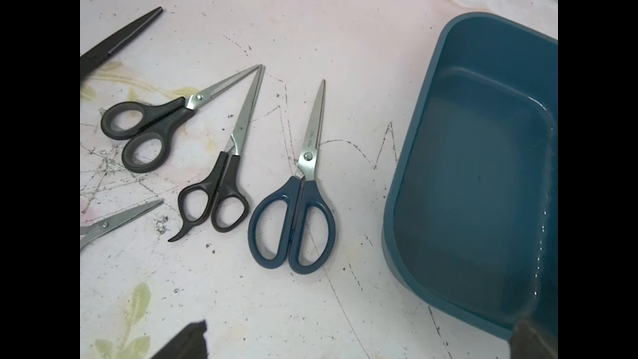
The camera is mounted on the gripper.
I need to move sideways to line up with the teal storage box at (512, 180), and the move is 5.8 inches to the right.
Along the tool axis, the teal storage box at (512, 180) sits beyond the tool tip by 8.0 inches.
